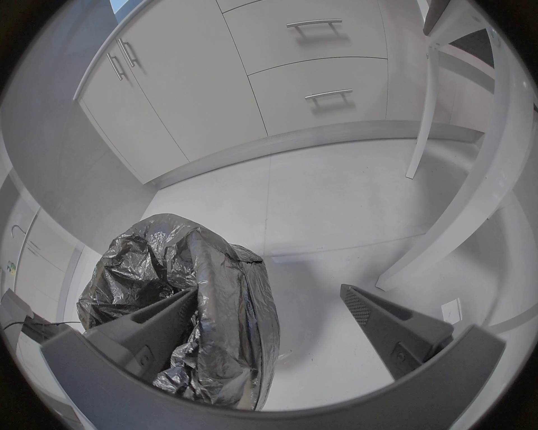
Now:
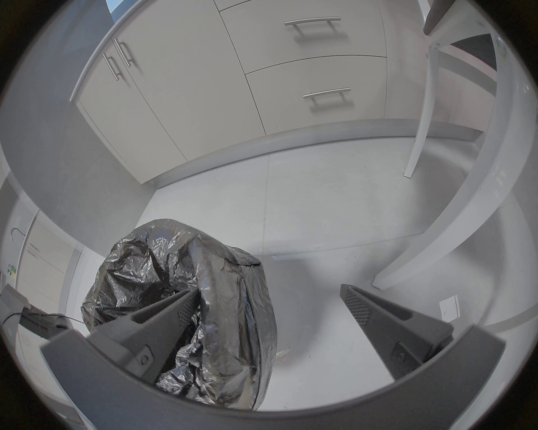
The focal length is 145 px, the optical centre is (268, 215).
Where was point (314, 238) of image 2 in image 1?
[316, 239]
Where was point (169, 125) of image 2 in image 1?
[171, 126]
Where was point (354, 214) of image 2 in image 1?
[356, 214]
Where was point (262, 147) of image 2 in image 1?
[264, 148]
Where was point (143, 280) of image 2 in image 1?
[141, 277]
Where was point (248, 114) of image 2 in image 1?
[250, 116]
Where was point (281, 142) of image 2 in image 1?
[283, 143]
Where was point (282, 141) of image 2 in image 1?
[284, 142]
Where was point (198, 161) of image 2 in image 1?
[200, 162]
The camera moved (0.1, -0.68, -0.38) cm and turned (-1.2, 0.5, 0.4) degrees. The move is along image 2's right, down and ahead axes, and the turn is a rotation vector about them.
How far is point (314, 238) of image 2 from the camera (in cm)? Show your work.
Same point in image 1: (316, 239)
Lens distortion: small
Without the rotation = (316, 239) rotated by (1.2, -0.5, -0.4) degrees = (315, 235)
Disparity in y = 235 − 238 = -3 px, too small to triangulate
Estimated depth ≈ 34.1 cm
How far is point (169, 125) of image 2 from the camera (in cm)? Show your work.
Same point in image 1: (171, 126)
Lens distortion: too large to triangulate
Estimated depth ≈ 44.1 cm
